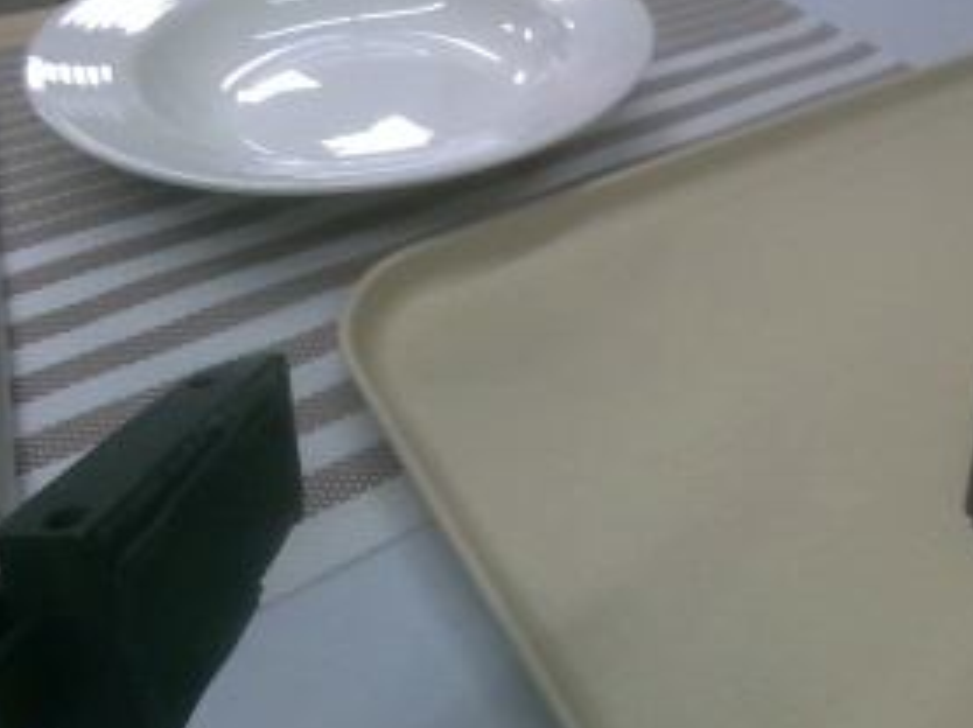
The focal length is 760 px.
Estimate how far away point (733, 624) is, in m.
0.15
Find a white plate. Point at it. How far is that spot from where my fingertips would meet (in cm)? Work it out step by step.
Where the fingertips would meet: at (625, 386), depth ≈ 11.4 cm
White plate: at (334, 57), depth ≈ 30.7 cm
Ahead = object depth − fingertip depth = 30.7 − 11.4 = 19.3 cm
Right of the fingertips ≈ -10.1 cm
Down from the fingertips ≈ -12.0 cm
Distance = √(ahead² + right² + down²) = √(19.3² + (-10.1)² + (-12.0)²) = 24.9 cm
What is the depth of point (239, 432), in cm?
7.8
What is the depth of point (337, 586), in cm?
15.8
